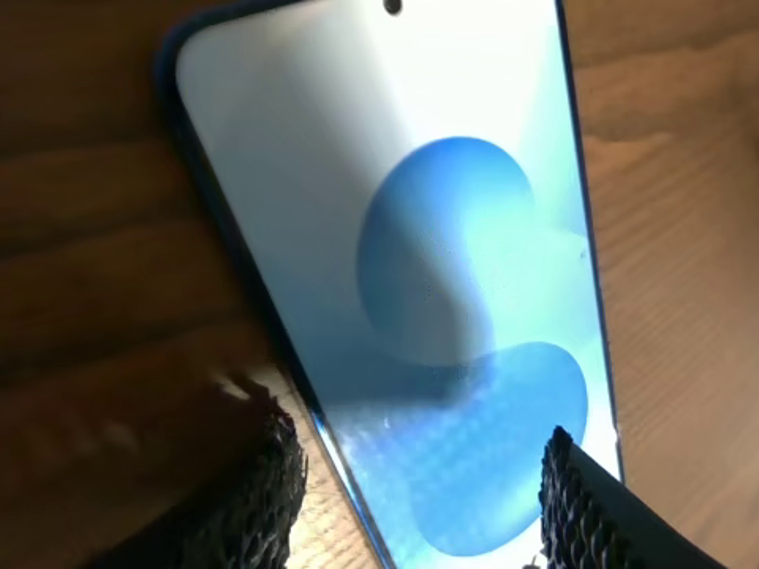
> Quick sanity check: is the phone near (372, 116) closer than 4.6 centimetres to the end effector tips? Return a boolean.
false
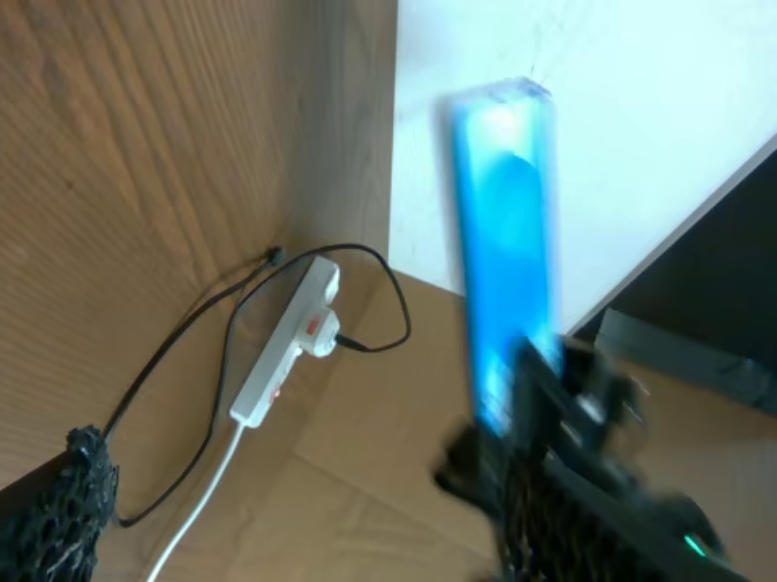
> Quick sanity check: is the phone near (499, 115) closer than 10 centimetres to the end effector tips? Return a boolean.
false
